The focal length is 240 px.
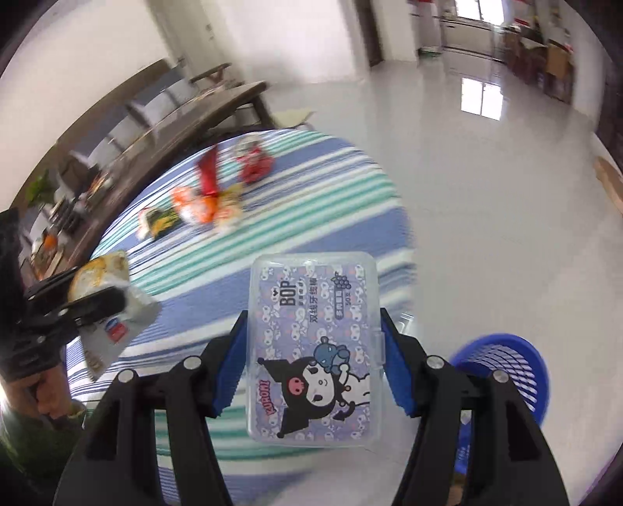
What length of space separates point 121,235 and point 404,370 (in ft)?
1.877

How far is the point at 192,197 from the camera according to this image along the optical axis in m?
0.316

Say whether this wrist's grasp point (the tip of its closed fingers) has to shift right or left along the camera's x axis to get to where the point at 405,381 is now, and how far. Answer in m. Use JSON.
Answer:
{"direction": "right", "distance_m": 0.032}

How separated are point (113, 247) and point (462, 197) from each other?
3.766 feet

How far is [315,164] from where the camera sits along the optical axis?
33.7cm

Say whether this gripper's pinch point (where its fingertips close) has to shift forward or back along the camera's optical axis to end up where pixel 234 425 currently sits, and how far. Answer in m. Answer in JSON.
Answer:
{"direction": "forward", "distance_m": 0.030}

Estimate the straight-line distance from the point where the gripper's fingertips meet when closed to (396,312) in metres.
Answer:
0.090

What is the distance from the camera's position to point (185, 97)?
1.560m

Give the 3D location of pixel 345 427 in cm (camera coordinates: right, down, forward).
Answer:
(1.3, 6.6, 7.6)

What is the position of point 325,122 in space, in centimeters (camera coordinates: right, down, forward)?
(9.7, -92.8, 145.4)

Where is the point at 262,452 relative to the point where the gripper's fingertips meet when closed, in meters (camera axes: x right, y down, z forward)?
(-0.040, 0.117, 0.012)

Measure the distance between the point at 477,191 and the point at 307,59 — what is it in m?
2.250

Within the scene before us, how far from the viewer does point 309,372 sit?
0.089 meters

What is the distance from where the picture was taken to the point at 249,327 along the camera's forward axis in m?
0.101

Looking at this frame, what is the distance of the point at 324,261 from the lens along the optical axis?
110 mm

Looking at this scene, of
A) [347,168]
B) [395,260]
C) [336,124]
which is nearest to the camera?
[395,260]

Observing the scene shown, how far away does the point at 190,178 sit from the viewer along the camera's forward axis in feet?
1.447

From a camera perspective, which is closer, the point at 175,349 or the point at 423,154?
the point at 175,349

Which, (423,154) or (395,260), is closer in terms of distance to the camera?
(395,260)

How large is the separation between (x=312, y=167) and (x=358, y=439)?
0.331 metres

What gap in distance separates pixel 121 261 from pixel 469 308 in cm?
76.2

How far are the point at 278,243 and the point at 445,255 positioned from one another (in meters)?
0.636

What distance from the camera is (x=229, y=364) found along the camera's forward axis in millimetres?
80

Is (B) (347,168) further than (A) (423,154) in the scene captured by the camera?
No

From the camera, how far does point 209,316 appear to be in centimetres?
23.1

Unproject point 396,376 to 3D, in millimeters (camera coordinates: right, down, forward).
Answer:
(32, 45, 78)

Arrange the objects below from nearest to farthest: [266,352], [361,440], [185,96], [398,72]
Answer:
[361,440]
[266,352]
[185,96]
[398,72]
